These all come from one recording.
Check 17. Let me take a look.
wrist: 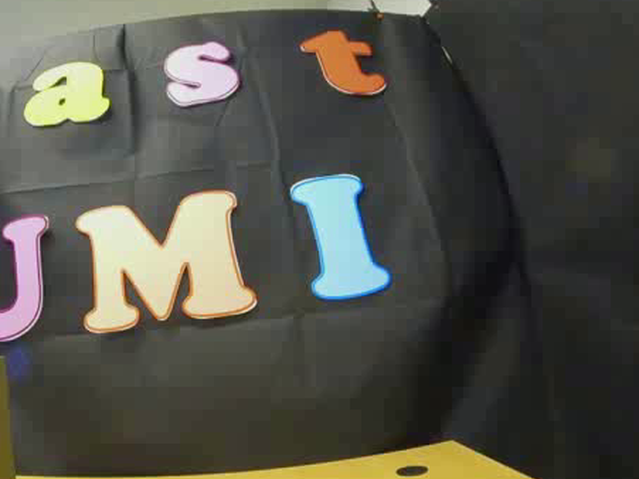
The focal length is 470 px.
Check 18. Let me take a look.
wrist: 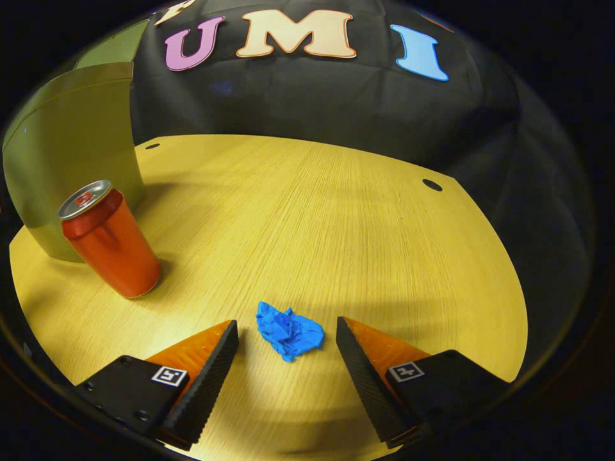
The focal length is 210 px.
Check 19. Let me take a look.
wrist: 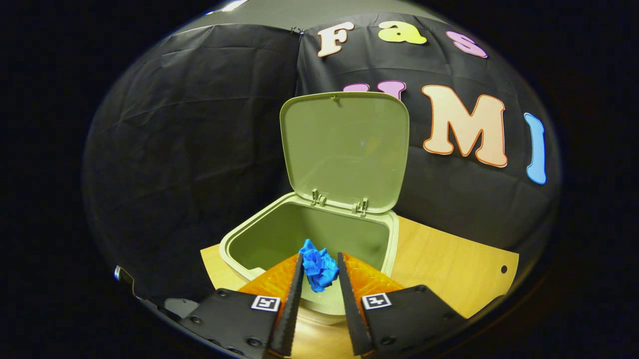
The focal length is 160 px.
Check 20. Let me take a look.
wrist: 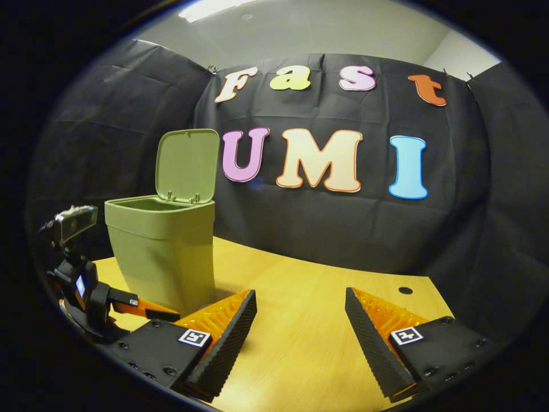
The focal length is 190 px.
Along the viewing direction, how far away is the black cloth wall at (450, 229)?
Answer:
48.4 centimetres
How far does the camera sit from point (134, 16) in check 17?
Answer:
112.2 centimetres
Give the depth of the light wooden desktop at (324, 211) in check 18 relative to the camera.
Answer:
29.3 centimetres
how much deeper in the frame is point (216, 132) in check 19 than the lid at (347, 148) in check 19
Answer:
36.0 centimetres
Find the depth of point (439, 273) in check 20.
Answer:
50.0 centimetres
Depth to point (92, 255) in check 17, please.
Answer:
86.0 centimetres
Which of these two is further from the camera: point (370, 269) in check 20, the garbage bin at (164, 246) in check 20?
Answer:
point (370, 269) in check 20
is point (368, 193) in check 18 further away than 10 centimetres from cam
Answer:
yes
